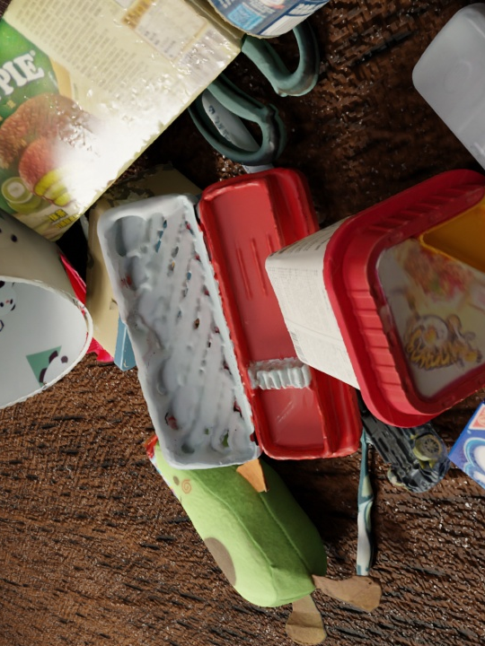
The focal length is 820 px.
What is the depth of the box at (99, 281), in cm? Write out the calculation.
Endpoints: (172, 168), (99, 361)
Actual size: about 17.0 cm
Apparent size = sqrt((172 - 99)^2 + (361 - 168)^2) = 206 px
Depth = focal length * actual size / apparent size = 820 * 17.0 / 206 = 67.7 cm
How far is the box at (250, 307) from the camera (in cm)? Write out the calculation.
Endpoints: (244, 175), (319, 459)
Actual size: about 20.4 cm
Apparent size = sqrt((319 - 244)^2 + (459 - 175)^2) = 294 px
Depth = focal length * actual size / apparent size = 820 * 20.4 / 294 = 56.9 cm
